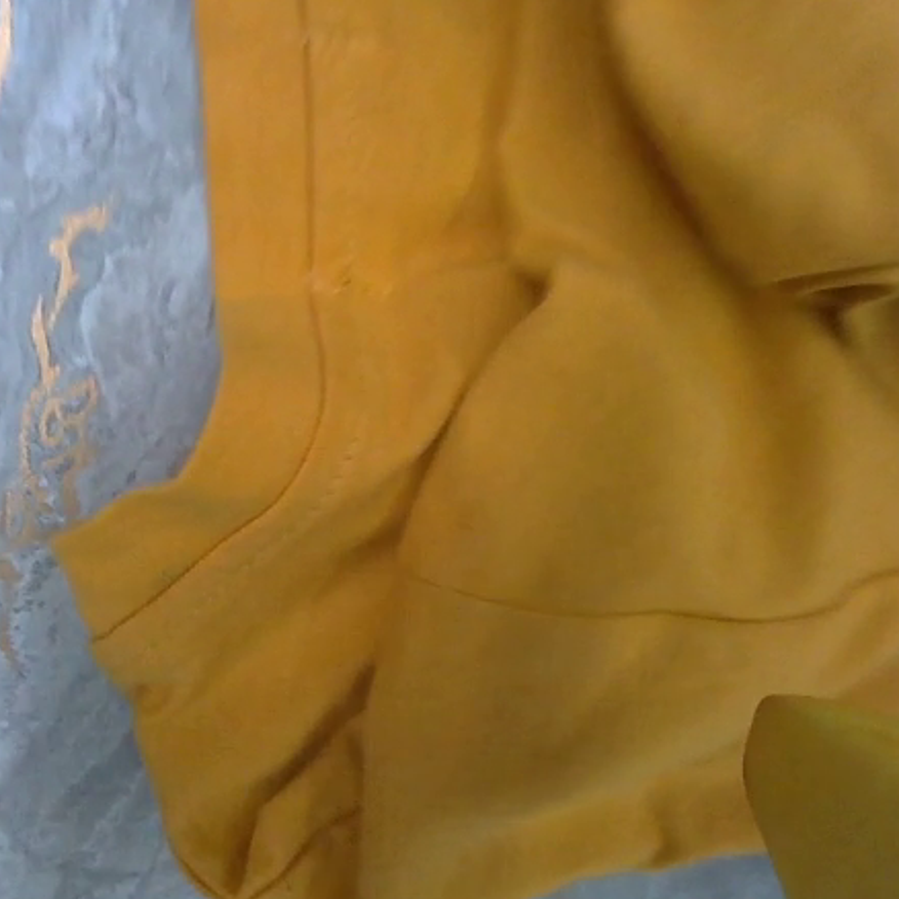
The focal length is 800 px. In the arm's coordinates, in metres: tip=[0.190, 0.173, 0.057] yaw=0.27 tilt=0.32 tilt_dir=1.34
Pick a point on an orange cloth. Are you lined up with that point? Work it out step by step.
Orange cloth: at (600, 448)
Spot straight below the gripper: (317, 626)
Offset right in the image ≈ 0.041 m
Offset up in the image ≈ 0.028 m
Image right, in the arm's axes = (cos(yaw), sin(yaw)) = (cos(0.27), sin(0.27)) = (0.964, 0.267)
Image up, in the arm's axes = (-sin(yaw), cos(yaw)) = (-0.267, 0.964)
Move = offset right × image right + offset up × image up = 0.041 × (0.964, 0.267) + 0.028 × (-0.267, 0.964) = (0.032, 0.038) m
Target = tip + move = (0.190, 0.173) + (0.032, 0.038) = (0.222, 0.211) m
Distance to move = √(0.032² + 0.038²) = 0.050 m
Lined up (within 0.02 m)? 0.050 ≥ 0.02, so no
